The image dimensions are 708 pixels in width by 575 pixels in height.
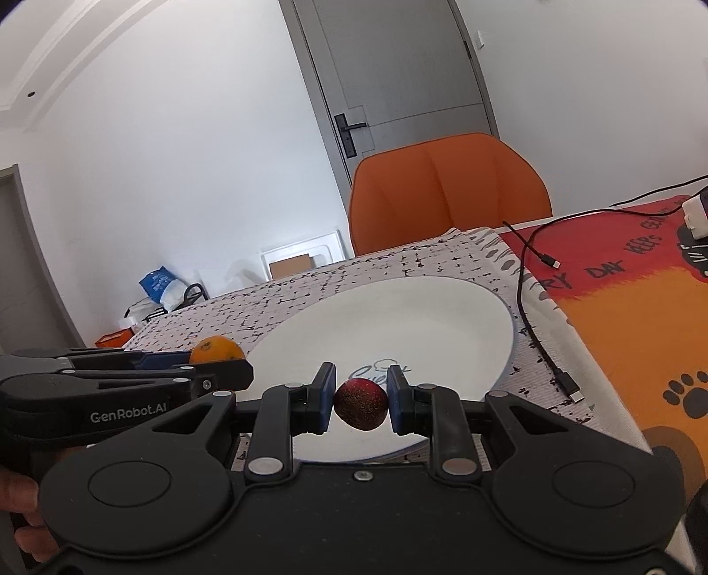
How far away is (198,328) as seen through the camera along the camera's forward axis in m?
0.458

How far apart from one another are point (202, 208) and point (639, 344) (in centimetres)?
199.1

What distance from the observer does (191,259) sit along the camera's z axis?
1853 mm

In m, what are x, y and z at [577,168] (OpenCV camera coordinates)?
(0.712, -0.412, 0.880)

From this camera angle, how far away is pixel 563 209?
1.073 metres

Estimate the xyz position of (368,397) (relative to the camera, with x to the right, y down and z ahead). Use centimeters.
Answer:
(0.2, 3.6, 11.1)

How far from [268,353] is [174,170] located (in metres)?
1.879

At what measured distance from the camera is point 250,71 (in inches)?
55.09

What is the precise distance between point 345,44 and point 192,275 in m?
1.617

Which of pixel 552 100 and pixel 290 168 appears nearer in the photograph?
pixel 552 100

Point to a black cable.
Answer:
(567,383)

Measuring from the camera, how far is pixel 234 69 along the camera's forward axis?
4.559 ft

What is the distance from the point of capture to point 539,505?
0.041 metres

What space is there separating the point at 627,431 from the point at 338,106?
5.592 ft

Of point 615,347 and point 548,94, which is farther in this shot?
point 548,94

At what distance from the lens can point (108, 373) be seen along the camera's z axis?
10.9 centimetres

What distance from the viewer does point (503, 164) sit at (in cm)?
69.4

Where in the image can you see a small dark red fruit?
[361, 403]

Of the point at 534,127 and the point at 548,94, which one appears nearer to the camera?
the point at 548,94
